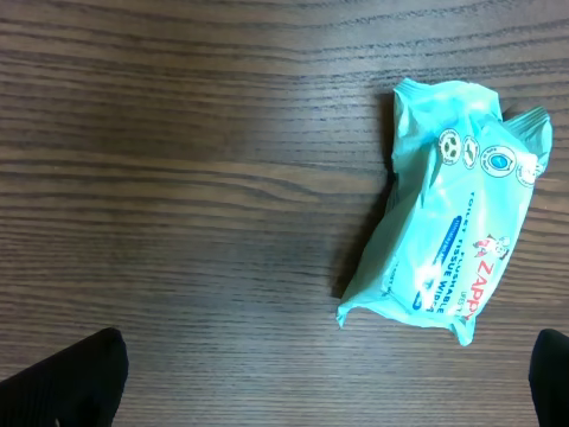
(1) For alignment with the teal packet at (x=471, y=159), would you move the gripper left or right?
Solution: Confirmed: right.
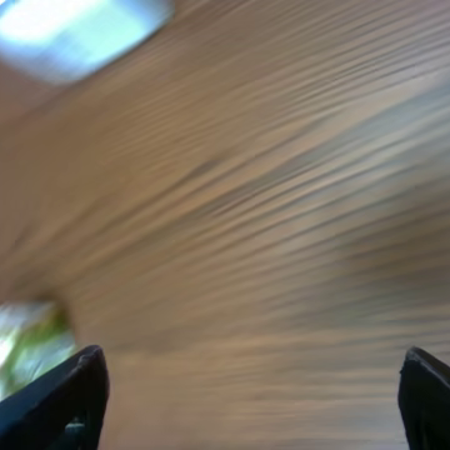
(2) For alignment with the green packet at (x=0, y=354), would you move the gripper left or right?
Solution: Confirmed: left.
